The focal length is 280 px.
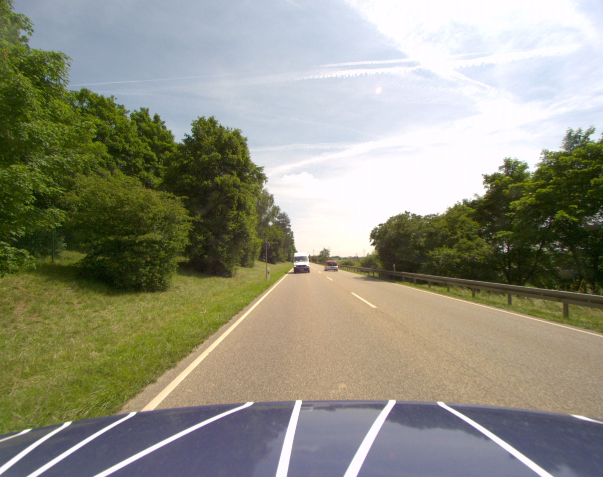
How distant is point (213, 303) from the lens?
36.4 ft

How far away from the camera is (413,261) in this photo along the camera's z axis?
2017 cm

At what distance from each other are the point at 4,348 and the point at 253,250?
131 ft

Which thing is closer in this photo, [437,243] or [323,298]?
[323,298]

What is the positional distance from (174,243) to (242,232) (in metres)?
11.1

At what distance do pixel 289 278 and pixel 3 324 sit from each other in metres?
19.5

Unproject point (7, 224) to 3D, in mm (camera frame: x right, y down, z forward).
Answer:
(-7709, -351, 7235)

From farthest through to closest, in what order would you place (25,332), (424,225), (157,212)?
(424,225)
(157,212)
(25,332)

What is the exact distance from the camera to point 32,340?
19.9ft

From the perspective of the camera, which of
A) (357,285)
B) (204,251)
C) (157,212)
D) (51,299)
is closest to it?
(51,299)

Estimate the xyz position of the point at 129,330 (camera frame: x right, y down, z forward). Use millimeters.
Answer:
(-4779, 2557, 7422)

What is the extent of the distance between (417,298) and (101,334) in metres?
11.3

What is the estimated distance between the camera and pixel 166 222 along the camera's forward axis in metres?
14.3

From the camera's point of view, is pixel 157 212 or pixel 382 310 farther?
pixel 157 212

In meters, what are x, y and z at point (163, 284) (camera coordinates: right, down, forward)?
(-6.90, 2.32, 13.54)

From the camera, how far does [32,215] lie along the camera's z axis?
25.4 ft

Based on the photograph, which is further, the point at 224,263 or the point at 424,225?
the point at 224,263

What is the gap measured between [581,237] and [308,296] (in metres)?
15.1

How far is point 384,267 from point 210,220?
661 inches

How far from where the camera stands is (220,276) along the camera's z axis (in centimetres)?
2384

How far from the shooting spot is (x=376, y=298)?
447 inches

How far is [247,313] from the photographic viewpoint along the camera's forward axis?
884 cm

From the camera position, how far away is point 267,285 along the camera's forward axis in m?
17.6
